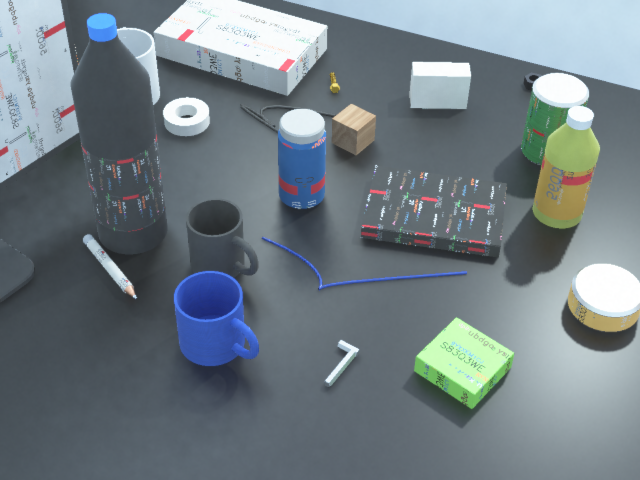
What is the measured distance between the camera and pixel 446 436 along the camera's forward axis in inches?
44.14

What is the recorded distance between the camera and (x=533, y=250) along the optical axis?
1.323 metres

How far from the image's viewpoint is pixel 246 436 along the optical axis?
111.7 centimetres

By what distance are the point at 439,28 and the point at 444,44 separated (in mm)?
249

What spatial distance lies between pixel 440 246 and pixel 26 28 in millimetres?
560

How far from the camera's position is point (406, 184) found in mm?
1379

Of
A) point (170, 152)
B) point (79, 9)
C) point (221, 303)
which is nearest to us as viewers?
point (221, 303)

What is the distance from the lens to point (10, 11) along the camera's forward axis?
1.159 m

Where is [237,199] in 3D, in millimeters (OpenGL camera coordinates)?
(-109, 53, -1382)

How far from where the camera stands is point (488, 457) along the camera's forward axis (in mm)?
1103

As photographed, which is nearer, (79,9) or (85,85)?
(85,85)

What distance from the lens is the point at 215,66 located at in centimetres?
156.9

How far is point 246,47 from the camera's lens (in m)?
1.554

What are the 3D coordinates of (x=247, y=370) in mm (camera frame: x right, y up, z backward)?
(-82, -147, -1180)

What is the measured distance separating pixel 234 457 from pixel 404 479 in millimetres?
179

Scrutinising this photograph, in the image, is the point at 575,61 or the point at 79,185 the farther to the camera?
the point at 575,61

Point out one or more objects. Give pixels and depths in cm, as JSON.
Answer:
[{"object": "book", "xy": [435, 211], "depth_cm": 134.3}, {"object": "mug", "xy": [222, 246], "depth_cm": 123.5}]

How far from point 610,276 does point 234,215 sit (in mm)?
456
